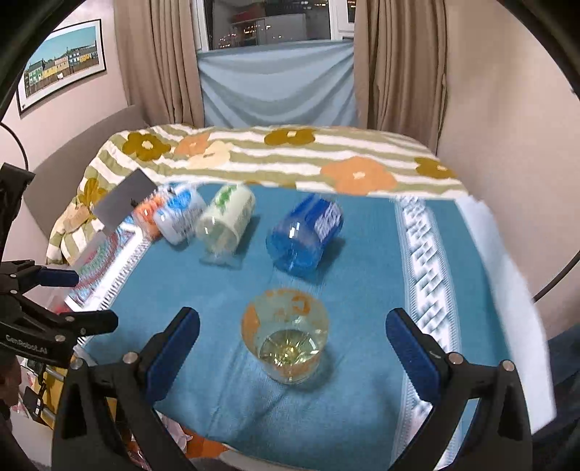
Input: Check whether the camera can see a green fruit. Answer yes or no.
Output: no
